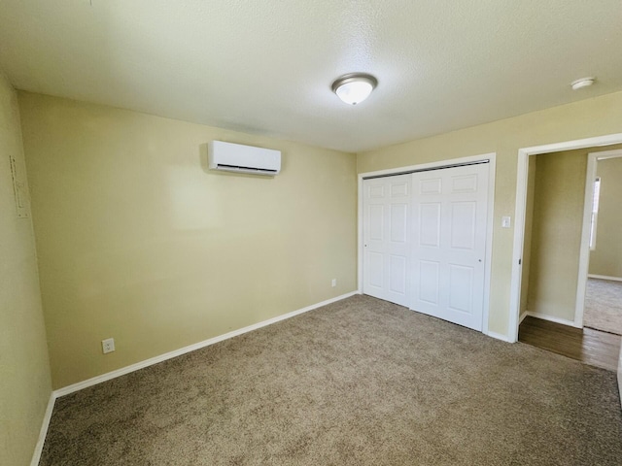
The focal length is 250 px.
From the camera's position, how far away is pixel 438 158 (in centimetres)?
326

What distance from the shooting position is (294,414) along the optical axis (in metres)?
1.85

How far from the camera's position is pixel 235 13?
1220 millimetres

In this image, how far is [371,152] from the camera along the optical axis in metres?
4.07

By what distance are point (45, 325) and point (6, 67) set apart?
5.99 feet

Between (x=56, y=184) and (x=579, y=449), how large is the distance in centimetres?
402

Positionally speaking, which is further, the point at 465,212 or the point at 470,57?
the point at 465,212

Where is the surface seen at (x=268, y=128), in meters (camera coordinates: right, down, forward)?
(-0.48, -1.19, 2.90)

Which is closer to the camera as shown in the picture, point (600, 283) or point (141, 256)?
point (141, 256)

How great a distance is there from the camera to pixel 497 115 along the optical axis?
2574 mm

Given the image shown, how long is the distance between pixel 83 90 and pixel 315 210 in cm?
268

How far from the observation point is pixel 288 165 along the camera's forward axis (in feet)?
11.3

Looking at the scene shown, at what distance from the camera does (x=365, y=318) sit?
135 inches

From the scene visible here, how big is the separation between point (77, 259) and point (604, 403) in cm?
423

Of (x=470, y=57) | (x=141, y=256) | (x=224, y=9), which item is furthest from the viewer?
(x=141, y=256)

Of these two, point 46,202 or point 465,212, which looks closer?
point 46,202

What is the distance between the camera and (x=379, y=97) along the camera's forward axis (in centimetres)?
214

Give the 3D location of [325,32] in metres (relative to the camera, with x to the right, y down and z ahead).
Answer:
(0.08, -1.07, 1.35)

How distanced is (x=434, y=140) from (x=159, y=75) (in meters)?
3.05

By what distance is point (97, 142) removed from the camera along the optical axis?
2.16 meters

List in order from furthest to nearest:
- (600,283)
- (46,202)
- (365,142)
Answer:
(600,283) → (365,142) → (46,202)

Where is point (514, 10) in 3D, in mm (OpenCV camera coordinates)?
(977, -1071, 1220)

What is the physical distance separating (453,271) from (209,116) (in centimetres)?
333
